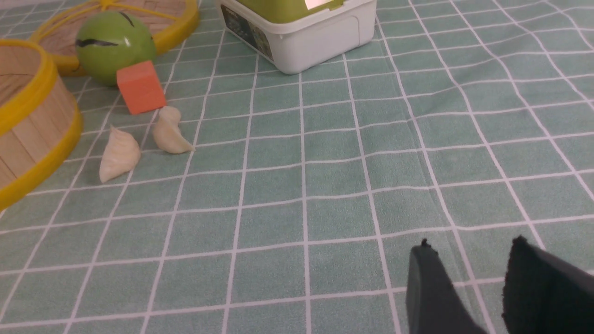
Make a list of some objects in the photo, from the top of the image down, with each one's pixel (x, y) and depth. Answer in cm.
yellow wooden basket: [170, 22], 54.1 cm
green round fruit: [109, 41], 41.4 cm
white plastic container: [294, 47], 41.3 cm
orange block: [140, 87], 40.1 cm
yellow wooden basket: [41, 121], 35.1 cm

